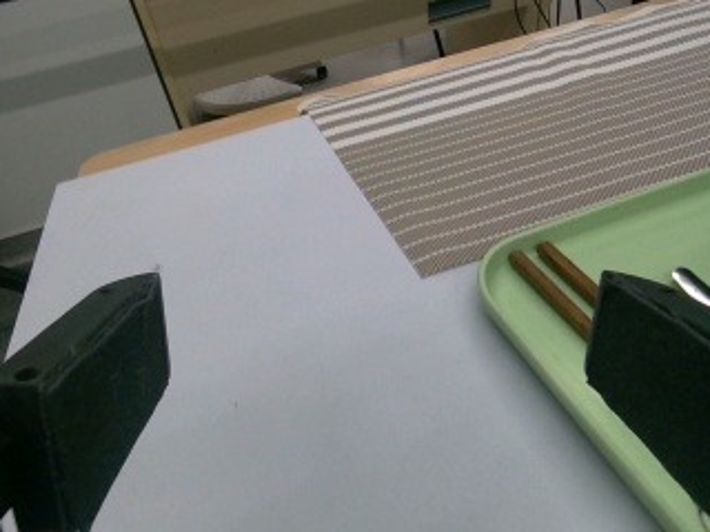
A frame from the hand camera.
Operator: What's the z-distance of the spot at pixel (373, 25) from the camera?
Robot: Around 54.5 in
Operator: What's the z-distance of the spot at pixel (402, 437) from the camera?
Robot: Around 6.9 in
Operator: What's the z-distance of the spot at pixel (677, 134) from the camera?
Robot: Around 12.0 in
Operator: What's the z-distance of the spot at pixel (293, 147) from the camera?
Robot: Around 14.2 in
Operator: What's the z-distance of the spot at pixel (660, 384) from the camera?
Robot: Around 3.2 in
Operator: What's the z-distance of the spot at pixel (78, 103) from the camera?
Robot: Around 47.7 in
